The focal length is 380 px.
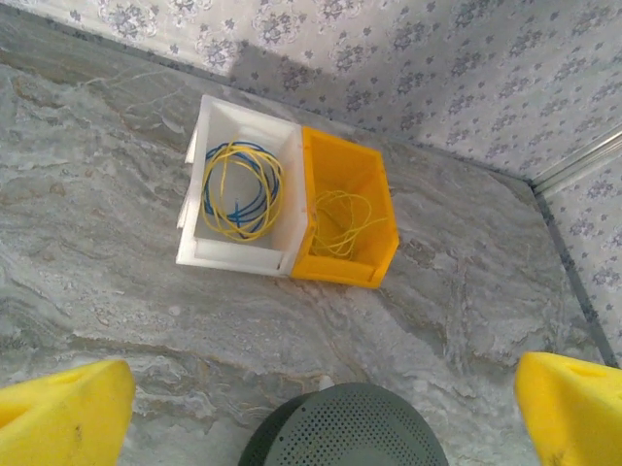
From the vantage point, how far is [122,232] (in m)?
0.386

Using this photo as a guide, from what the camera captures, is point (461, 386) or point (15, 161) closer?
point (15, 161)

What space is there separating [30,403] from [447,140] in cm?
77.5

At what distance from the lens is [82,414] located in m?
0.076

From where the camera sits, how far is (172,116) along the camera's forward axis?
18.99 inches

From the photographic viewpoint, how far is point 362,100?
635 millimetres

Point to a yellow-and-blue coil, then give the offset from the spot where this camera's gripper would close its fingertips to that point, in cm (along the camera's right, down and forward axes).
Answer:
(212, 199), offset (-11.6, -7.3, 33.0)

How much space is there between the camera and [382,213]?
47.8cm

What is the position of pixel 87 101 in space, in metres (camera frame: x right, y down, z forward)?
(-0.263, -0.153, 0.435)

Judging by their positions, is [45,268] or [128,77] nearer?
[45,268]

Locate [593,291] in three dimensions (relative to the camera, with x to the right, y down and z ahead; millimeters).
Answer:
(582, 122, 791)

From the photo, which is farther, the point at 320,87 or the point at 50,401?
the point at 320,87

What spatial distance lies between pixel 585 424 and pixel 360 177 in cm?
47.4

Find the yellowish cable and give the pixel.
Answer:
(340, 223)

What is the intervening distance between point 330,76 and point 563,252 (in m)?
0.646

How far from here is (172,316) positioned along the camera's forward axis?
371 mm

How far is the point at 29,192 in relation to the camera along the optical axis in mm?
361

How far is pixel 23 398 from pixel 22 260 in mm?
330

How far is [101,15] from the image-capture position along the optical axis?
46.7 cm
